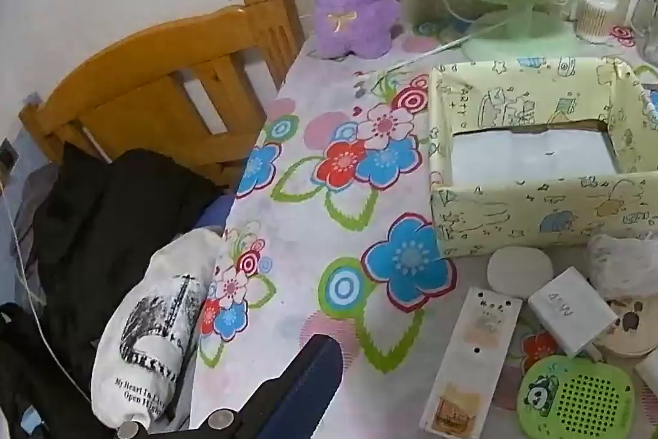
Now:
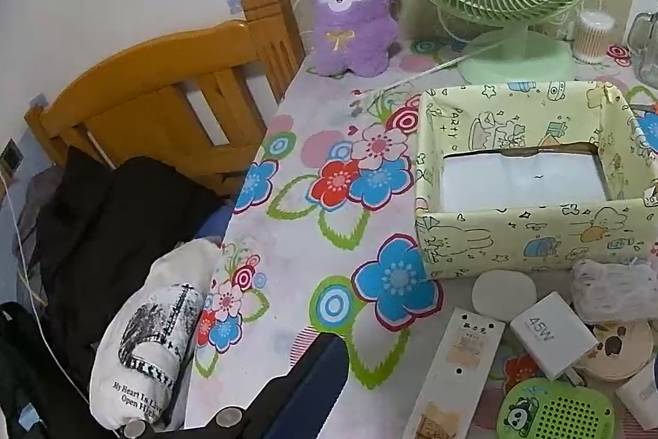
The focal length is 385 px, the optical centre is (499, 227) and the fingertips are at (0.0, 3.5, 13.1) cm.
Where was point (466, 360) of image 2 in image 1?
[483, 339]
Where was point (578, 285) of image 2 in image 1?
[594, 261]
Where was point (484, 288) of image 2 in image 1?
[499, 265]
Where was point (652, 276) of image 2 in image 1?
out of view
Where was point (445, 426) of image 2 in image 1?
[465, 408]
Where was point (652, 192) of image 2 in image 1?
out of view
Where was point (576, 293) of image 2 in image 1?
[592, 268]
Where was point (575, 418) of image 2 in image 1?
[596, 396]
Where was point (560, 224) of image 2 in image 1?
[578, 197]
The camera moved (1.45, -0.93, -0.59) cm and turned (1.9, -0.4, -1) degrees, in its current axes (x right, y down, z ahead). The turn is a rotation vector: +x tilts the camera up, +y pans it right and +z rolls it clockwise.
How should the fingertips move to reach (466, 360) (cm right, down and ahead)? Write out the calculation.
Same point in image 1: (483, 339)
Lens distortion: too large to triangulate
Estimated depth ≈ 28.4 cm
Right of the camera ≈ -2.6 cm
Down from the camera ≈ 10.2 cm
From the fingertips = (right, down, depth) - fingertips = (-2.6, 10.2, 28.4) - (0.0, 3.5, 13.1) = (-2.6, 6.7, 15.3) cm
Between the fingers? no
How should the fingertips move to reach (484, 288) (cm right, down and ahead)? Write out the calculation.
Same point in image 1: (499, 265)
Lens distortion: small
With the camera's turn undone = (499, 265) rotated by (-1.9, 0.4, 1) degrees = (501, 278)
Shift in x = 501 - 484 = 17 px
Pixels from centre = 501 - 499 = 2 px
Depth = (focal length * move right - pixels from centre * move ahead) / shift = (385 * 1.45 - 2 * (-0.59)) / 17 = (558.25 - (-1.18)) / 17 = 559.43 / 17 = 32.9 cm
Right of the camera = (x - centre x) * depth / focal length = (484 - 499) * 32.9 / 385 = -1.3 cm
Down from the camera = (y - centre y) * depth / focal length = (288 - 227) * 32.9 / 385 = 5.2 cm
From the fingertips = (right, down, depth) - fingertips = (-1.3, 5.2, 32.9) - (0.0, 3.5, 13.1) = (-1.3, 1.7, 19.8) cm
Between the fingers? no
